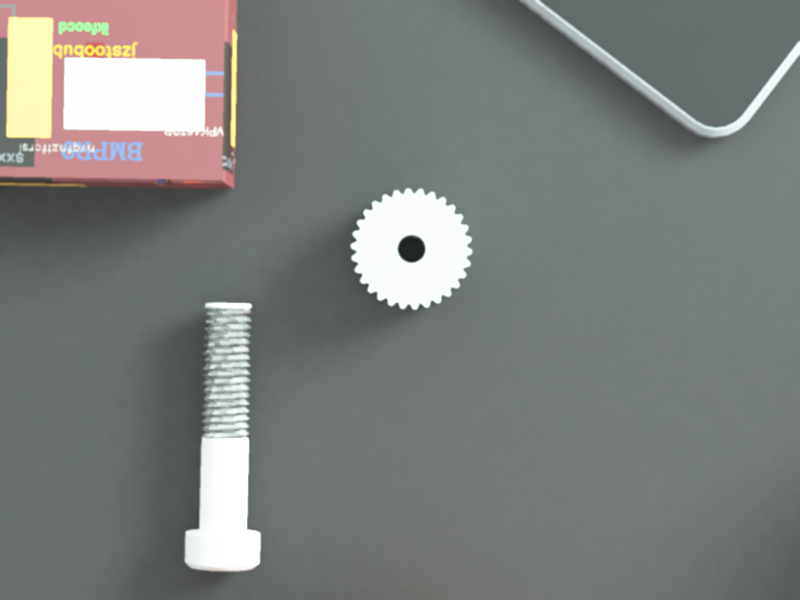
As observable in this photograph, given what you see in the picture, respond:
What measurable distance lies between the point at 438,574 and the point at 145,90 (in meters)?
0.14

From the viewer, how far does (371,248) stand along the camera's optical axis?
546mm

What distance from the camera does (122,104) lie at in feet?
1.77

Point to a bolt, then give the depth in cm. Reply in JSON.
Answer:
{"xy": [224, 452], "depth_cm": 55.2}

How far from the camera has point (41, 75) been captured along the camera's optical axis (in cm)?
53.9

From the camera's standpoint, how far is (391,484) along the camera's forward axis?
567 millimetres

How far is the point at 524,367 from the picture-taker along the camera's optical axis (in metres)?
0.57

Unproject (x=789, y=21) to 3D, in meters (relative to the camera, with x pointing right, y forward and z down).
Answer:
(0.098, 0.559, -0.070)

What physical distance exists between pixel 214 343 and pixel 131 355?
2.6 centimetres

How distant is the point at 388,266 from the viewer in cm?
54.6

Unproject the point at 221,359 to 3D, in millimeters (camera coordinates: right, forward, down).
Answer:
(-45, 553, 15)

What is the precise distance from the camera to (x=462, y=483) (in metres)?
0.57

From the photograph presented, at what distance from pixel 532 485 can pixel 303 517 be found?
0.06 metres

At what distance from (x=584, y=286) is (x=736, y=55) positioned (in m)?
0.07

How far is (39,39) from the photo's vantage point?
0.54 meters
